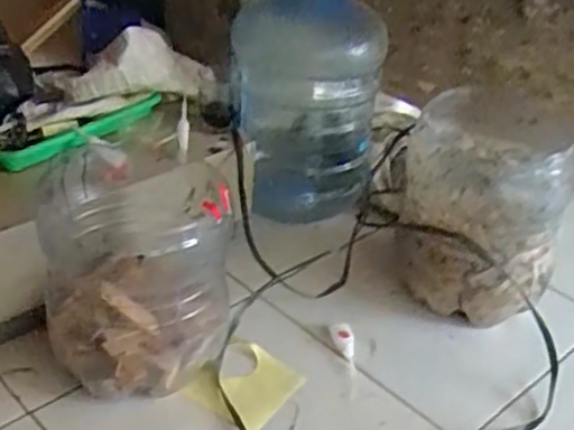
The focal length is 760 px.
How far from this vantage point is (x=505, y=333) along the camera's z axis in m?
1.144

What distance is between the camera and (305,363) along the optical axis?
1.086 metres

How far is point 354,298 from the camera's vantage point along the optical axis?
1208mm

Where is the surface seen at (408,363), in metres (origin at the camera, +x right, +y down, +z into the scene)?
(0.174, 0.213, 1.100)

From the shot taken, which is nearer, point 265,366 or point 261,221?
point 265,366

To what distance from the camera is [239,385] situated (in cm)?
105.0

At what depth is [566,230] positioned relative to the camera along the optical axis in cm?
136.2

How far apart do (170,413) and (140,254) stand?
21.5 centimetres

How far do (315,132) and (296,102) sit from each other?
2.46 inches

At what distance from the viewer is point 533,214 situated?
3.409 feet

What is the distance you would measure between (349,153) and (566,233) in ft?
1.329

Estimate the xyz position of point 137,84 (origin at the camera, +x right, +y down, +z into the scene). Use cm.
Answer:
(-23.5, -20.5, 118.7)

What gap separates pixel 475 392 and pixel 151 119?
0.617m

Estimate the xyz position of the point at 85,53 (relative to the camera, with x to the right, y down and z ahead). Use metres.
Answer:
(-0.313, -0.252, 1.172)

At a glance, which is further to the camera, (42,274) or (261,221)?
(261,221)

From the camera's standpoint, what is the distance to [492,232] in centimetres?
109.9

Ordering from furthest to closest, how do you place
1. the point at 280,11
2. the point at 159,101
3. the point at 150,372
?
the point at 280,11 > the point at 159,101 > the point at 150,372

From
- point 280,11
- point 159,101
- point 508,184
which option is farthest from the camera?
point 280,11

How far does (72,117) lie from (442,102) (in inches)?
21.63

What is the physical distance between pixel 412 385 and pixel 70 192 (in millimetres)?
533

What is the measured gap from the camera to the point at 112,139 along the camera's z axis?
1138 mm

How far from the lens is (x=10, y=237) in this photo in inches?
38.04

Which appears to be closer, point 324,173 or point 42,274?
point 42,274
